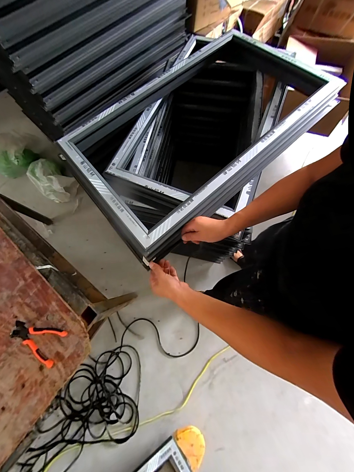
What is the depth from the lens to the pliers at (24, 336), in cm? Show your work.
Edges: (16, 320), (52, 367)
Real span across the line of sight ≈ 18.4 cm
Span in pixels = sqrt((52 - 16)^2 + (367 - 320)^2) = 59 px
Focal length ≈ 180 px
Depth = focal length * real span / span in pixels = 180 * 18.4 / 59 = 56.1 cm
